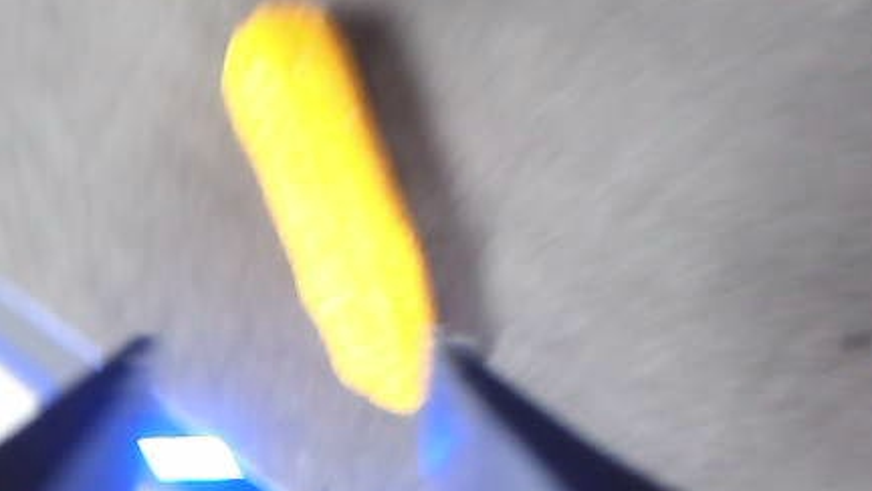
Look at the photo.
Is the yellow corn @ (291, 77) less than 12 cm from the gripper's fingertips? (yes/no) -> no
